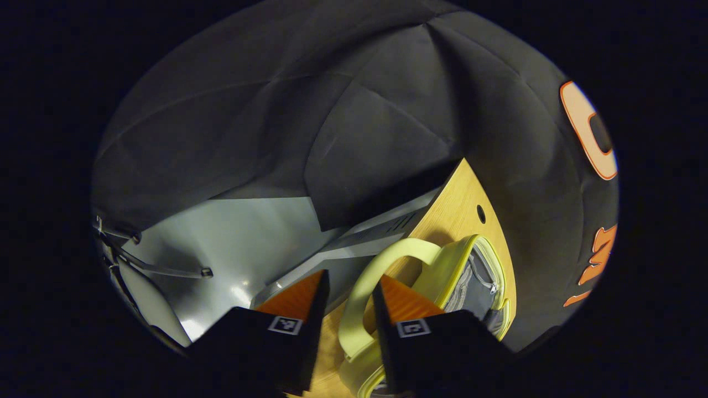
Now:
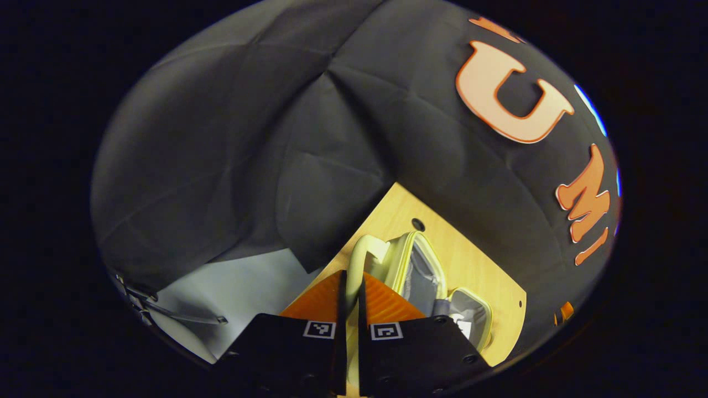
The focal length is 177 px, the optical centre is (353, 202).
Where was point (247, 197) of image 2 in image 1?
[283, 126]
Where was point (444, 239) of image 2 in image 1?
[495, 238]
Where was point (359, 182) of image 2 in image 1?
[425, 144]
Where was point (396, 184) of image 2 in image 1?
[464, 161]
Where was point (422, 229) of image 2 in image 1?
[483, 221]
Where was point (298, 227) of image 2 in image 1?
[331, 177]
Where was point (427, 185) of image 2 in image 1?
[500, 173]
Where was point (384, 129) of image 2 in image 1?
[479, 95]
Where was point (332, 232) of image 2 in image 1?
[368, 192]
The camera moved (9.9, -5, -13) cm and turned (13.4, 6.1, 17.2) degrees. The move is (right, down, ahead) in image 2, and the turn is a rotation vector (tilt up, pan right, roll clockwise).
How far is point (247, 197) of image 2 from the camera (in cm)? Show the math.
Match in image 1: (283, 126)
Lens distortion: too large to triangulate
Depth ≈ 61.8 cm
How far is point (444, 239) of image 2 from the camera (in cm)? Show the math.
Match in image 1: (495, 238)
Lens distortion: too large to triangulate
Depth ≈ 56.6 cm
